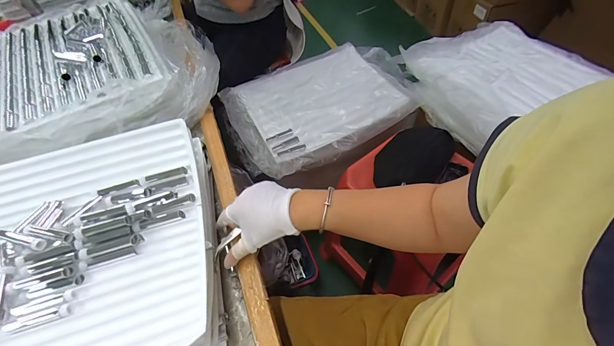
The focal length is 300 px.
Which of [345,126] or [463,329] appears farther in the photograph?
[345,126]

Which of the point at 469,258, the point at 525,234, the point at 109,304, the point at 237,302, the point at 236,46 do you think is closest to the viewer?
the point at 525,234

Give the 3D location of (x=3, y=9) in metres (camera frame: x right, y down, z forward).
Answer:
(-0.957, -0.515, 0.963)

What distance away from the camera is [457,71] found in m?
0.822

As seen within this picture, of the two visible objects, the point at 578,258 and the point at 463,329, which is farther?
the point at 463,329

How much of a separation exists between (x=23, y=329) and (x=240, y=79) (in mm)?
1010

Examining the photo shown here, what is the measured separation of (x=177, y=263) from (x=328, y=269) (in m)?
0.788

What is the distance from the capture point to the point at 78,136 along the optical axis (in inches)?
20.33

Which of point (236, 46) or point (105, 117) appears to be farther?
point (236, 46)

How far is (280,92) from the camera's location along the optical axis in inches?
36.55

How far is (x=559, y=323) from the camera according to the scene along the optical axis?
0.185 m

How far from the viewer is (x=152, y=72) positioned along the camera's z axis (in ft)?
1.892

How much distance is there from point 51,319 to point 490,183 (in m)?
0.462

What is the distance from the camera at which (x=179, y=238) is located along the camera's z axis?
15.35 inches

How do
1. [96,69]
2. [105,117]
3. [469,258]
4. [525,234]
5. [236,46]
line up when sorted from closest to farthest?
[525,234] → [469,258] → [105,117] → [96,69] → [236,46]

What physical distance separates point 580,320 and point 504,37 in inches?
38.77

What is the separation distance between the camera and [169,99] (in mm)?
571

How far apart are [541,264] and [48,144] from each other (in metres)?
0.642

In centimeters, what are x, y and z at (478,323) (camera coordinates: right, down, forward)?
(13.8, 12.1, 24.5)

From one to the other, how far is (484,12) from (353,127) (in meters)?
1.289

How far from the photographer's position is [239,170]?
2.305 ft

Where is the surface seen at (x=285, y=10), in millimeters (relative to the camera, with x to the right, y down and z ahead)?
(-71, -540, 1014)

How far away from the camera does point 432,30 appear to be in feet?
7.535
